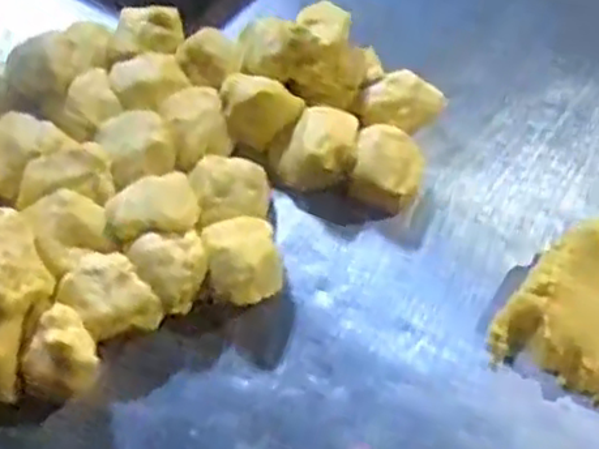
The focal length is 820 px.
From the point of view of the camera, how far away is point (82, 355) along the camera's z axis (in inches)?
18.03

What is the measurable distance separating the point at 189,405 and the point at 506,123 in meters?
0.306

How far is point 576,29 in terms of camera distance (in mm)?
640

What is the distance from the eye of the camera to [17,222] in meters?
0.481

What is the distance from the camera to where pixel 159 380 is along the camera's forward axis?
0.496 meters

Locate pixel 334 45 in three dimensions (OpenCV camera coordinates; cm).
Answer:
(2.4, -12.1, 55.0)

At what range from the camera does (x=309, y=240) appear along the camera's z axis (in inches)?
21.32

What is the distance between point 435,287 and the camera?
52.8 cm

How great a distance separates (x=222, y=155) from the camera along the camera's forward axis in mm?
528

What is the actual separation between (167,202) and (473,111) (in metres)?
0.245

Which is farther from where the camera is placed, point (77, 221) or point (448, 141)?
point (448, 141)

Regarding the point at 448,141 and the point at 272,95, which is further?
the point at 448,141

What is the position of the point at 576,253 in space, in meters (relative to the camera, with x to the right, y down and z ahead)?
(0.168, 0.018, 0.496)

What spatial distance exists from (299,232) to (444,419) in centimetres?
15.1

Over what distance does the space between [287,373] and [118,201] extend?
0.148 m

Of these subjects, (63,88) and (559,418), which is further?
(63,88)

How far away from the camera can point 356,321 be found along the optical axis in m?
0.517

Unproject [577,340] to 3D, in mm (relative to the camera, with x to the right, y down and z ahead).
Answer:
(165, 69, 487)

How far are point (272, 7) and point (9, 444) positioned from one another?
14.13 inches

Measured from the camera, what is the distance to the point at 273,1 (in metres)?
0.622

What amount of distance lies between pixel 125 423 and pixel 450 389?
0.196 m
